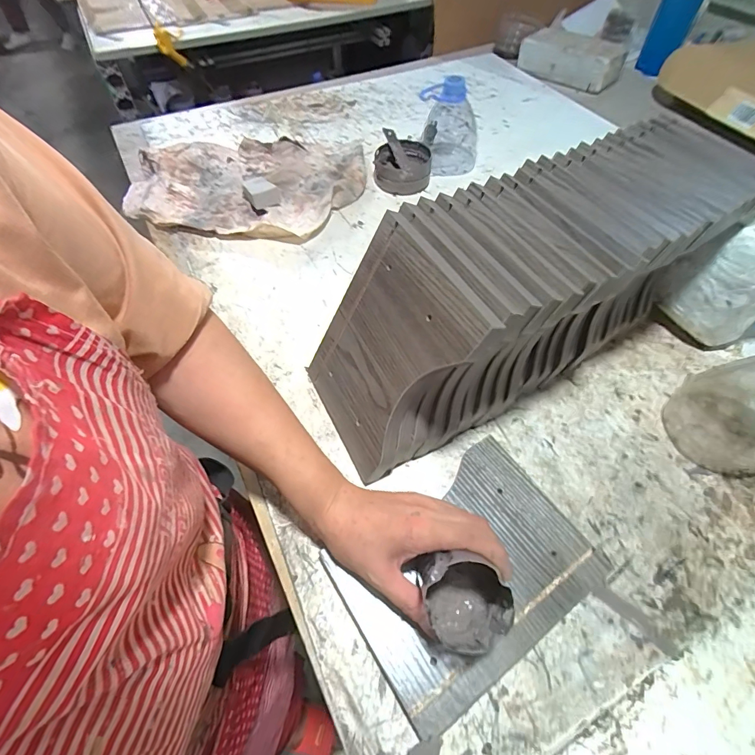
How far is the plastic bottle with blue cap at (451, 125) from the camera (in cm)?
65.1
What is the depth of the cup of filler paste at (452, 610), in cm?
29.0
